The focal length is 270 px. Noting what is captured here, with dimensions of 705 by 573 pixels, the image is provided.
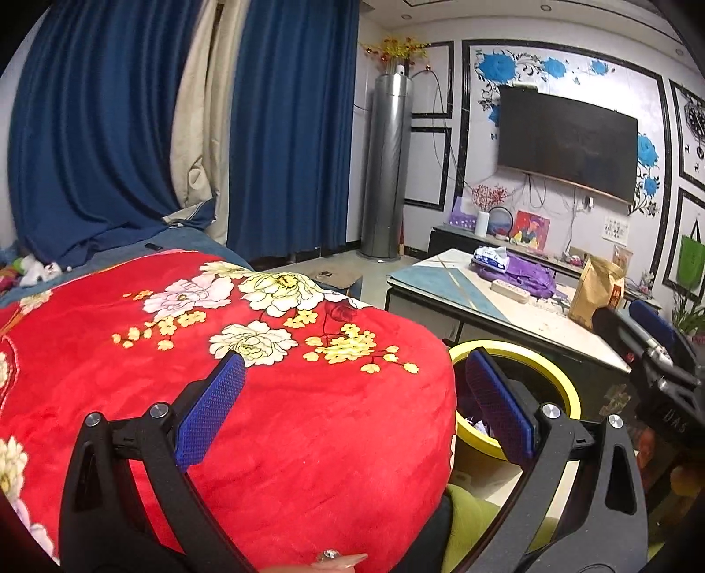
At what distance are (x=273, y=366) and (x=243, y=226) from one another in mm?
1705

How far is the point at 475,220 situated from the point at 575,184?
0.935m

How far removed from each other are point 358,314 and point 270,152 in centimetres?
174.5

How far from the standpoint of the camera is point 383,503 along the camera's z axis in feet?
0.495

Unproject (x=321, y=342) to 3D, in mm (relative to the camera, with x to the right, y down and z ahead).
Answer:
(-40, 79, 345)

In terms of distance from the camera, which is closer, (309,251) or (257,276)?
(257,276)

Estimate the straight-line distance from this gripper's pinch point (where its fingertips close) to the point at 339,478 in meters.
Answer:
0.120

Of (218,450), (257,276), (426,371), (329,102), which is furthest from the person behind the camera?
(329,102)

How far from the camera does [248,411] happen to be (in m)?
0.213

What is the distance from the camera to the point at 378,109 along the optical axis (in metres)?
2.098

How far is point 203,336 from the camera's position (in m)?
0.321

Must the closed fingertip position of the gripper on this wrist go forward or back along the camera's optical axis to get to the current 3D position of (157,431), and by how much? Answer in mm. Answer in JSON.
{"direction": "back", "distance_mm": 77}

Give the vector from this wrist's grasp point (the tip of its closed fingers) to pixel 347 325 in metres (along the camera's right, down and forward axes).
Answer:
(-0.007, 0.028, 0.248)

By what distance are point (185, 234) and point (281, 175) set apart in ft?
3.109

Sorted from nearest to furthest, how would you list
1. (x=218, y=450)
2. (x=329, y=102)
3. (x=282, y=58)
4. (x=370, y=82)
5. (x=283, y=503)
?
1. (x=283, y=503)
2. (x=218, y=450)
3. (x=282, y=58)
4. (x=329, y=102)
5. (x=370, y=82)

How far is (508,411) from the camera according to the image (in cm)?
7.2

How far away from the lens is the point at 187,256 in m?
0.559

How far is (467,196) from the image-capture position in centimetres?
214.9

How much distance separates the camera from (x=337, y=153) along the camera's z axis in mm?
2082

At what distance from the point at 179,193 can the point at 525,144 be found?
2.453 m

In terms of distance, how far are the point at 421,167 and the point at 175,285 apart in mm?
2424

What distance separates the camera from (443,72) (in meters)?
1.906

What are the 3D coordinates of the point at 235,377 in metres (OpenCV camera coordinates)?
(-0.049, 0.040, 0.102)

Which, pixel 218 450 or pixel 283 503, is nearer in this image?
pixel 283 503

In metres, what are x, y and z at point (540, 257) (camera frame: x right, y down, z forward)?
(1.298, -0.164, 1.543)

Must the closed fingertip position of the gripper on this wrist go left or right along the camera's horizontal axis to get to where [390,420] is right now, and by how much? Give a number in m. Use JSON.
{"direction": "right", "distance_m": 0.035}

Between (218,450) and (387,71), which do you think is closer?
(218,450)
